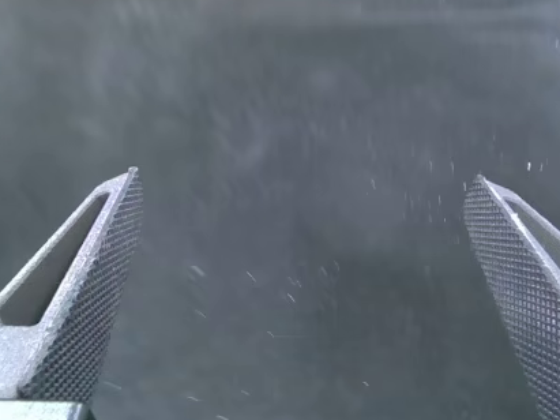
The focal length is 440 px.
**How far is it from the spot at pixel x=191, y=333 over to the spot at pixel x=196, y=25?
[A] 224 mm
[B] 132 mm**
A

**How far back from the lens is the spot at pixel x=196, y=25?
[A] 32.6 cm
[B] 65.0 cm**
A

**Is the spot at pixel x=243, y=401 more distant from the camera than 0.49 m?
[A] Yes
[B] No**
B

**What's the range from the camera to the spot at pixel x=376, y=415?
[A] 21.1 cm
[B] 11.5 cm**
A

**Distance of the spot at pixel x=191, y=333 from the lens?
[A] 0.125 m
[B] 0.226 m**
B

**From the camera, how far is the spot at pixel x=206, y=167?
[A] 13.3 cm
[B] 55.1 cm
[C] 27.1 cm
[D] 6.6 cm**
C

